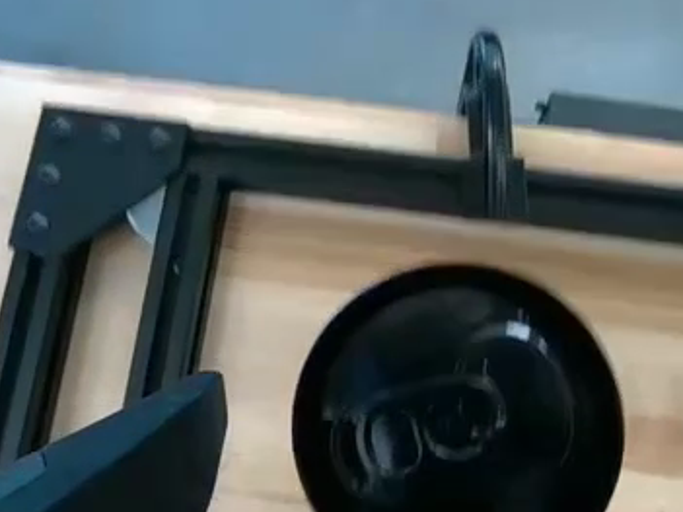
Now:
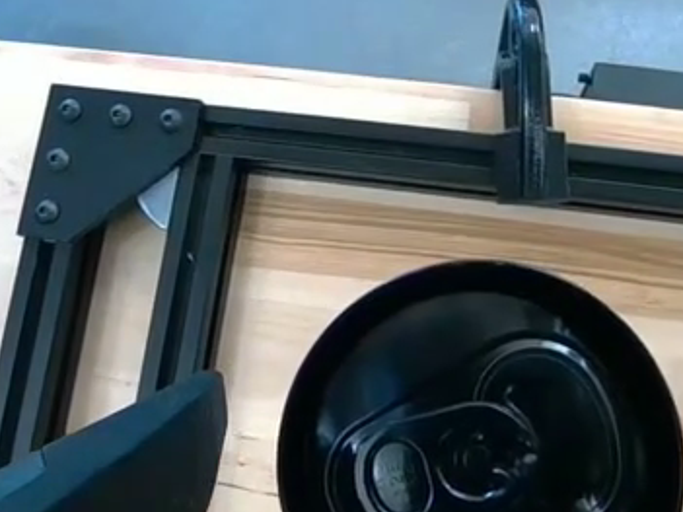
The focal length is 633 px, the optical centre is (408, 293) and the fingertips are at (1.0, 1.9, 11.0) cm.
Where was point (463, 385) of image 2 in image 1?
[446, 364]
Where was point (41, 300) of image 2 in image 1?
[30, 309]
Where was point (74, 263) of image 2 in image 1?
[63, 274]
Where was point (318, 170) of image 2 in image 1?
[297, 190]
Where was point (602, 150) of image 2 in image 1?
[559, 176]
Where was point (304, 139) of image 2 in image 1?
[284, 161]
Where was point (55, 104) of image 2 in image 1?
[46, 124]
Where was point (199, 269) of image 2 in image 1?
[184, 280]
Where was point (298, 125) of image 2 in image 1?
[279, 148]
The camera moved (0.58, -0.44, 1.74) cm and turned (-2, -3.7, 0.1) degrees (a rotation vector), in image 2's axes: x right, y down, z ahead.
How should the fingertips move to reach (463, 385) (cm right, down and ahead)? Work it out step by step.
Same point in image 1: (446, 364)
Lens distortion: small
With the camera's turn undone = (446, 364) rotated by (2, 3.7, -0.1) degrees = (487, 342)
Parallax in y = 342 − 385 = -43 px
Pixels from centre = 342 − 293 = 49 px
Depth = (focal length × move down − pixels from centre × move ahead) / parallax = (633 × (-0.44) − 49 × 1.74) / (-43) = (-278.52 − 85.26) / (-43) = -363.78 / (-43) = 8.5 cm
Right of the camera = (x − centre x) × depth / focal length = (463 − 408) × 8.5 / 633 = 0.7 cm
Down from the camera = (y − centre y) × depth / focal length = (385 − 293) × 8.5 / 633 = 1.2 cm
From the fingertips = (right, down, depth) − fingertips = (0.7, 1.2, 8.5) − (1.0, 1.9, 11.0) = (-0.3, -0.7, -2.5) cm
Would the fingertips close on that exact spot? maybe
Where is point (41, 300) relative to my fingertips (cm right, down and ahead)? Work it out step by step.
Same point in image 1: (30, 309)
Lens distortion: small
With the camera's turn undone = (30, 309) rotated by (2, 3.7, -0.1) degrees = (84, 287)
Parallax in x = 84 − 41 = 43 px
Pixels from centre = 84 − 408 = -324 px
Depth = (focal length × move right − pixels from centre × move ahead) / parallax = (633 × 0.58 − (-324) × 1.74) / 43 = (367.14 − (-563.76)) / 43 = 930.9 / 43 = 21.6 cm
Right of the camera = (x − centre x) × depth / focal length = (41 − 408) × 21.6 / 633 = -12.5 cm
Down from the camera = (y − centre y) × depth / focal length = (300 − 293) × 21.6 / 633 = 0.2 cm
From the fingertips = (right, down, depth) − fingertips = (-12.5, 0.2, 21.6) − (1.0, 1.9, 11.0) = (-13.5, -1.7, 10.6) cm
Would the fingertips close on that exact spot? no
